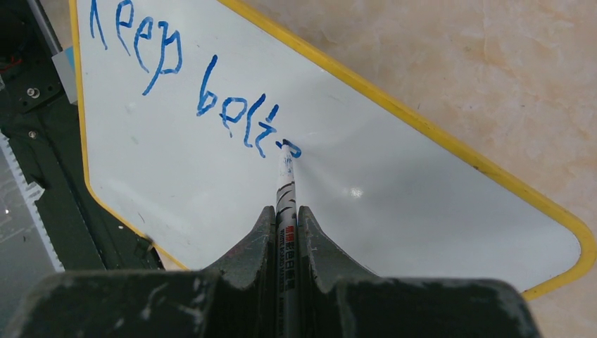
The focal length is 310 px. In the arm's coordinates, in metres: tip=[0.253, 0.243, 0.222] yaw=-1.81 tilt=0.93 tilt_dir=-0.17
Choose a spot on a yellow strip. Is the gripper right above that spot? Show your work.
Yellow strip: pixel (293, 41)
Going straight down, the gripper lands at: (310, 200)
Error right in the picture ≈ 0.000 m
Error up in the picture ≈ 0.089 m
Picture right, in the arm's axes = (cos(yaw), sin(yaw)) = (cos(-1.81), sin(-1.81)) = (-0.237, -0.972)
Picture up, in the arm's axes = (-sin(yaw), cos(yaw)) = (0.972, -0.237)
Move = error right × picture right + error up × picture up = 0.000 × (-0.237, -0.972) + 0.089 × (0.972, -0.237) = (0.087, -0.021) m
Goal = tip + move = (0.253, 0.243) + (0.087, -0.021) = (0.340, 0.222) m
Length of the move = √(0.087² + (-0.021)²) = 0.089 m
Lined up (within 0.02 m)? 0.089 ≥ 0.02, so no
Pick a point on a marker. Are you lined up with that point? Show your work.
Marker: pixel (284, 208)
Going straight down, the gripper lands at: (310, 200)
Error right in the picture ≈ -0.001 m
Error up in the picture ≈ 0.004 m
Picture right, in the arm's axes = (cos(yaw), sin(yaw)) = (cos(-1.81), sin(-1.81)) = (-0.237, -0.972)
Picture up, in the arm's axes = (-sin(yaw), cos(yaw)) = (0.972, -0.237)
Move = error right × picture right + error up × picture up = -0.001 × (-0.237, -0.972) + 0.004 × (0.972, -0.237) = (0.004, 0.000) m
Goal = tip + move = (0.253, 0.243) + (0.004, 0.000) = (0.257, 0.243) m
Length of the move = √(0.004² + 0.000²) = 0.004 m
Lined up (within 0.02 m)? 0.004 < 0.02, so yes
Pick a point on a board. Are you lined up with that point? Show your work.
Board: pixel (205, 84)
Going straight down, the gripper lands at: (310, 200)
Error right in the picture ≈ -0.059 m
Error up in the picture ≈ 0.079 m
Picture right, in the arm's axes = (cos(yaw), sin(yaw)) = (cos(-1.81), sin(-1.81)) = (-0.237, -0.972)
Picture up, in the arm's axes = (-sin(yaw), cos(yaw)) = (0.972, -0.237)
Move = error right × picture right + error up × picture up = -0.059 × (-0.237, -0.972) + 0.079 × (0.972, -0.237) = (0.091, 0.039) m
Goal = tip + move = (0.253, 0.243) + (0.091, 0.039) = (0.344, 0.282) m
Length of the move = √(0.091² + 0.039²) = 0.099 m
Lined up (within 0.02 m)? 0.099 ≥ 0.02, so no
